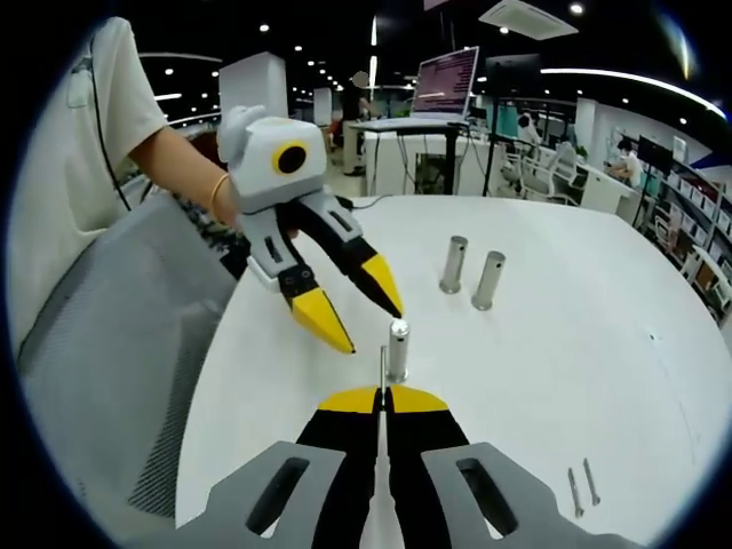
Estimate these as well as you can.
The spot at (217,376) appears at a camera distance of 0.179 m.
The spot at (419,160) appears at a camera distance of 1.859 m.
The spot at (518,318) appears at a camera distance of 0.233 m.
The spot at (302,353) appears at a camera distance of 0.208 m.
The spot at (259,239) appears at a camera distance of 0.158 m.
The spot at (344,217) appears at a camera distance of 0.193 m.
